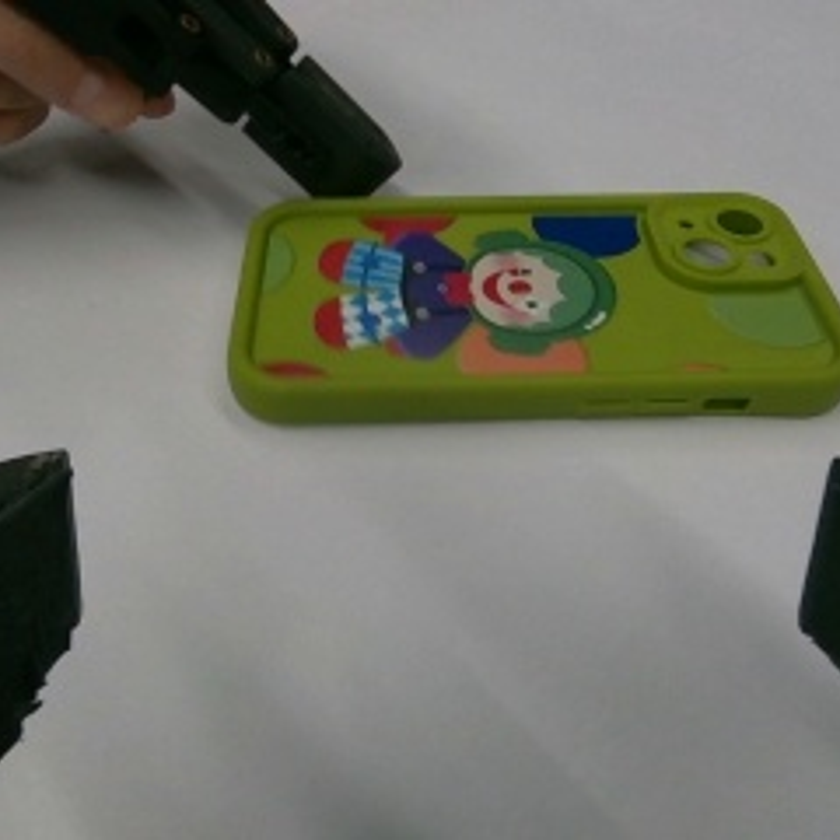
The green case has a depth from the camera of 7.7 in.
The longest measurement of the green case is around 5.9 in.
